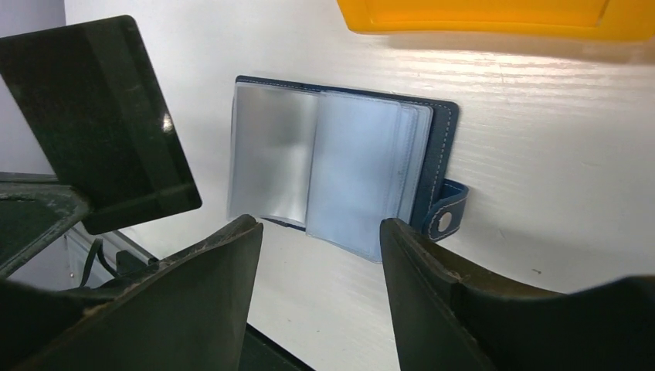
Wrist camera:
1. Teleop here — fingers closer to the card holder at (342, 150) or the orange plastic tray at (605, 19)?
the card holder
